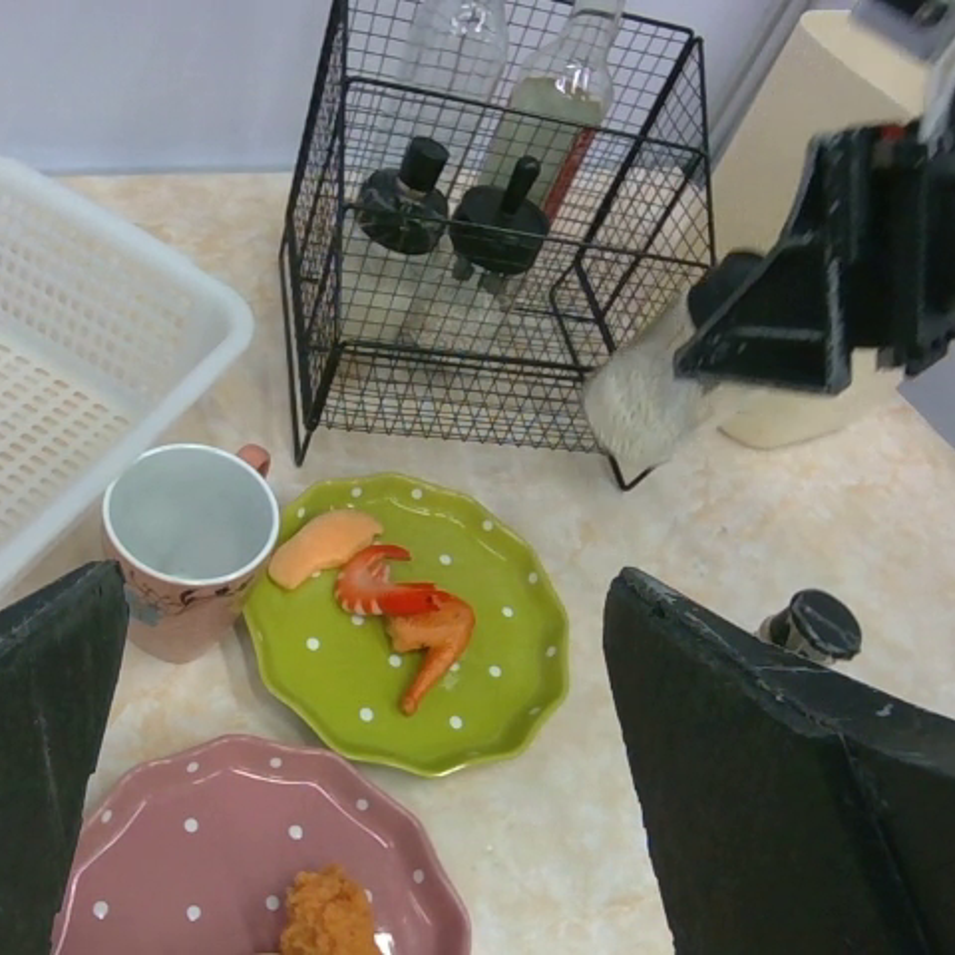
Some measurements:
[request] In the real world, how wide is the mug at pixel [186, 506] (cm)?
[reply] 7.5 cm.
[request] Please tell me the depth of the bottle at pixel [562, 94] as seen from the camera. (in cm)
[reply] 54.5 cm.
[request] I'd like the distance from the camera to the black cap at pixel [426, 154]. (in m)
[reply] 0.509 m.
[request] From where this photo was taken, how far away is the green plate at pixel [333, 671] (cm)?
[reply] 47.3 cm.
